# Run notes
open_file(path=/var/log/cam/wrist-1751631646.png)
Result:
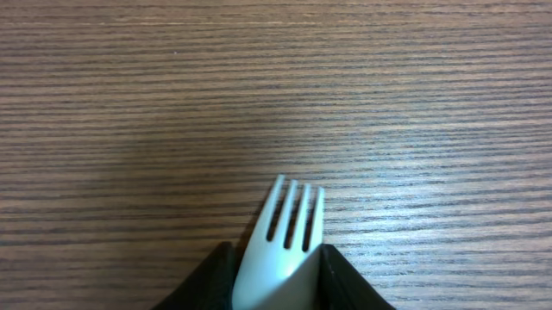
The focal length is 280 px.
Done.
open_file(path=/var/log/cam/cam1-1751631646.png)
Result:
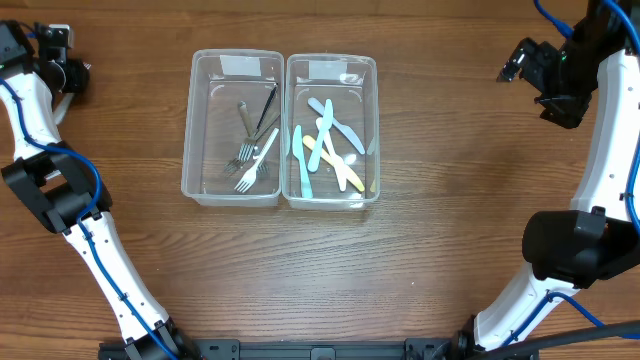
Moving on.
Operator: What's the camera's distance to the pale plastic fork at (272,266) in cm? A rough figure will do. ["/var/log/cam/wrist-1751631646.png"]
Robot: roughly 9 centimetres
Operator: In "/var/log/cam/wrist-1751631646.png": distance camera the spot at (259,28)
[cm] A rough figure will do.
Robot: roughly 12 centimetres
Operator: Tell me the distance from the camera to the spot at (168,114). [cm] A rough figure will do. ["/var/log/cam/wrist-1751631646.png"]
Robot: roughly 12 centimetres
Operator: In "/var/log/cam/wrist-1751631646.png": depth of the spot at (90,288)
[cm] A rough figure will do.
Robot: roughly 10 centimetres
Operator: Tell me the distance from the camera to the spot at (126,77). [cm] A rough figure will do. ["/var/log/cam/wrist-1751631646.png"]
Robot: roughly 12 centimetres
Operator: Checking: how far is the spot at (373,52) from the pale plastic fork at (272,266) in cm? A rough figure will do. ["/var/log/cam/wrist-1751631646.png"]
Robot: roughly 10 centimetres
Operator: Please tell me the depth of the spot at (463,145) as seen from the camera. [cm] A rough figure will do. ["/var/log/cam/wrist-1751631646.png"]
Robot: roughly 11 centimetres
